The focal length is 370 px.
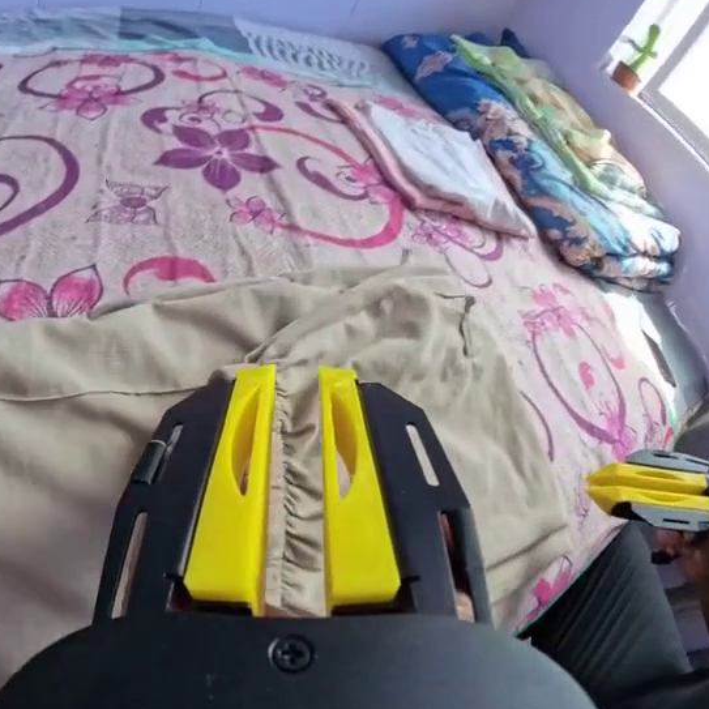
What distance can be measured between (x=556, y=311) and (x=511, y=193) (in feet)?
1.349

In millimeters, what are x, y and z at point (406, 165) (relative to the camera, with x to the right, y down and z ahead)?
(105, -353, 640)

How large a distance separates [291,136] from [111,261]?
1.338 feet

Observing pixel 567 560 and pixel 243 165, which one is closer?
pixel 567 560

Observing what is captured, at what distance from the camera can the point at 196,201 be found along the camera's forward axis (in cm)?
38.8

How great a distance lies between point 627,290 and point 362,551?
129.3 centimetres

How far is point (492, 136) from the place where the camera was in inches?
36.38

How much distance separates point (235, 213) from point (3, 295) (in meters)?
0.271

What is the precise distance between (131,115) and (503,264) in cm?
67.6

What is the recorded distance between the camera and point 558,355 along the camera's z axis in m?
0.563

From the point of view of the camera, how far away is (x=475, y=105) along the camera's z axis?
97.0 centimetres

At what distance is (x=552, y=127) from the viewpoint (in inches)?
37.24

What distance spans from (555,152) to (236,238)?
101.5 centimetres

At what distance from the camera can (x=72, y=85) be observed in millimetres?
418

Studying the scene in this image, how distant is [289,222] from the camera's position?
0.435 metres

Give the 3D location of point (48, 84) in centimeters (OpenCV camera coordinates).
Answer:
(-52.1, -50.2, 39.7)

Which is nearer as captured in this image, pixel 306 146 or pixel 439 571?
pixel 439 571

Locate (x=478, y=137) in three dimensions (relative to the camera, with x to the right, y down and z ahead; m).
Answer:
(0.380, -0.630, 0.953)

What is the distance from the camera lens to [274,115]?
1.908ft

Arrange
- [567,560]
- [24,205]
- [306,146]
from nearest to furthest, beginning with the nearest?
1. [24,205]
2. [567,560]
3. [306,146]

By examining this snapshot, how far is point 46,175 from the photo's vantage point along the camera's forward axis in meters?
0.307

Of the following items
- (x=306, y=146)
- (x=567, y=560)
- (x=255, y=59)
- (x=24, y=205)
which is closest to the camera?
(x=24, y=205)

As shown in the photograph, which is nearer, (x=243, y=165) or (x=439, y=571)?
(x=439, y=571)
